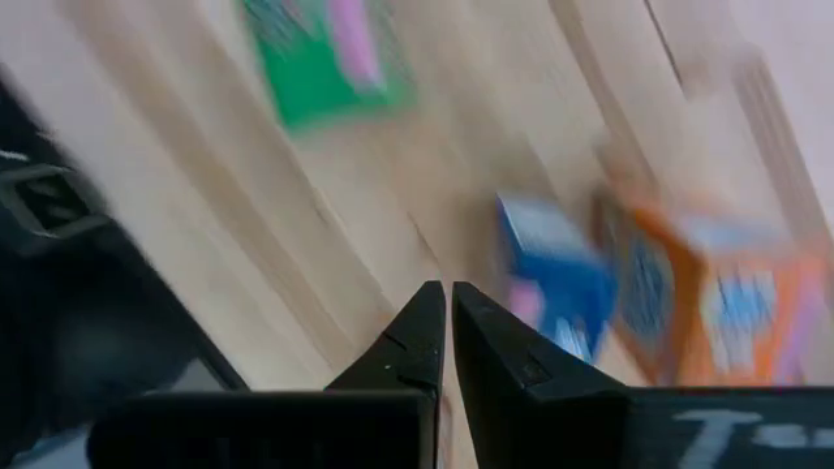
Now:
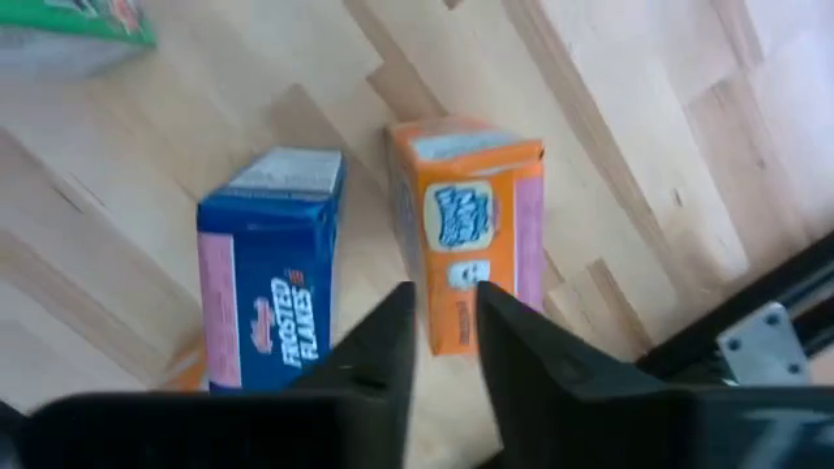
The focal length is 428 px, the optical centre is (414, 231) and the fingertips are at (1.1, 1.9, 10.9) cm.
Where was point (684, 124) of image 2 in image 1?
out of view
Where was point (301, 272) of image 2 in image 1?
[582, 318]
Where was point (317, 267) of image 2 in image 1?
[599, 316]
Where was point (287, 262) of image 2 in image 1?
[575, 308]
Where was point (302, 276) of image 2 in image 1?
[583, 321]
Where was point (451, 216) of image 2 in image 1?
[732, 301]
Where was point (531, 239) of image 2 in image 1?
[799, 332]
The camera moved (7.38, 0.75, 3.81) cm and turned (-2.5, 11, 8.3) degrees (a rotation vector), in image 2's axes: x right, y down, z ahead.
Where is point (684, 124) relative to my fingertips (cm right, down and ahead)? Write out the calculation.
Match in image 1: out of view, so can't triangulate
Depth ~ 26.4 cm
Right of the camera ~ 16.9 cm
Down from the camera ~ -6.7 cm
Offset = (right, down, depth) - fingertips = (16.9, -6.7, 26.4) - (1.1, 1.9, 10.9) = (15.8, -8.6, 15.5) cm
Between the fingers? no
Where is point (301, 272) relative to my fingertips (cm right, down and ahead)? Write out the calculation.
Match in image 1: (582, 318)
Lens distortion: small
Without the rotation = (582, 318) rotated by (2.5, -11, -8.3) degrees = (501, 277)
Shift in x = 501 - 301 = 200 px
Pixels from centre = 501 - 414 = 87 px
Depth = (focal length * move right - pixels from centre * move ahead) / shift = (428 * 7.38 - 87 * 3.81) / 200 = (3158.64 - 331.47) / 200 = 2827.17 / 200 = 14.1 cm
Right of the camera = (x - centre x) * depth / focal length = (301 - 414) * 14.1 / 428 = -3.7 cm
Down from the camera = (y - centre y) * depth / focal length = (272 - 231) * 14.1 / 428 = 1.4 cm
Offset = (right, down, depth) - fingertips = (-3.7, 1.4, 14.1) - (1.1, 1.9, 10.9) = (-4.8, -0.5, 3.2) cm
Between the fingers? no
